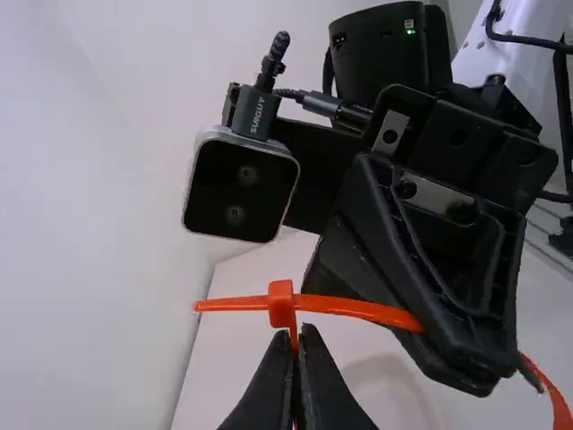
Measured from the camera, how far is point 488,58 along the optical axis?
248mm

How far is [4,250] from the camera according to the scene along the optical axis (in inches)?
17.61

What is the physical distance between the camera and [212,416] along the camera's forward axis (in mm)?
557

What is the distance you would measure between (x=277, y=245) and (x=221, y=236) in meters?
0.86

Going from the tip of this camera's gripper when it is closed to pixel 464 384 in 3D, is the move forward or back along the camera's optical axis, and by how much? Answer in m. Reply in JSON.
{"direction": "back", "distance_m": 0.023}

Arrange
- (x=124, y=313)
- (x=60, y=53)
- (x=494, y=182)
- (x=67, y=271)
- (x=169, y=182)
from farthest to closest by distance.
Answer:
(x=169, y=182) → (x=60, y=53) → (x=124, y=313) → (x=67, y=271) → (x=494, y=182)

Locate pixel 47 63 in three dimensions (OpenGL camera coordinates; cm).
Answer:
(-48.9, 30.8, -68.7)

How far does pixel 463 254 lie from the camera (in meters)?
0.12

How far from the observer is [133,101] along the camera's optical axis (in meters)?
0.85

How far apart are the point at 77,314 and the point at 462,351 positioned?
0.58 m

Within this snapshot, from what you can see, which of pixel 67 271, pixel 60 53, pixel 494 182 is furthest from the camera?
pixel 60 53

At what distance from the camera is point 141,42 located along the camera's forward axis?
79.9 centimetres

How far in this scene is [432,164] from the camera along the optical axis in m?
0.14

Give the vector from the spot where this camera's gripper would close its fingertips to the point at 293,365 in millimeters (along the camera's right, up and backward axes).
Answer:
(-1, 2, 18)

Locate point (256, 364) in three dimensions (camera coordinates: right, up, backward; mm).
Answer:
(-67, -260, -622)

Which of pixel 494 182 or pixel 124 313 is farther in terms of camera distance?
pixel 124 313

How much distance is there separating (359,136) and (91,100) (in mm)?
824

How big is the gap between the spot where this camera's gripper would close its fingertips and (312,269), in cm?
6.3

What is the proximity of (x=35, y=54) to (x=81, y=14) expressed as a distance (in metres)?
0.18

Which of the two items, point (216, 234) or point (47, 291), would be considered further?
point (47, 291)

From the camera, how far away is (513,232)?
0.387 ft

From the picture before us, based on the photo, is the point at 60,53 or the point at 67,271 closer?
the point at 67,271

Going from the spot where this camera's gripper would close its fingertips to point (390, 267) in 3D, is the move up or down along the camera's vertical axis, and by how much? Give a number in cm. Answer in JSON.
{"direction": "up", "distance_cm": 2.1}

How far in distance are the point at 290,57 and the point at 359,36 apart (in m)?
0.70

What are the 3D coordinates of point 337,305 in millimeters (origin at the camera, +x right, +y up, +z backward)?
(11, -21, -85)

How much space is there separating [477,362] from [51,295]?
1.857 ft

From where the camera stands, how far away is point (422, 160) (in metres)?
0.14
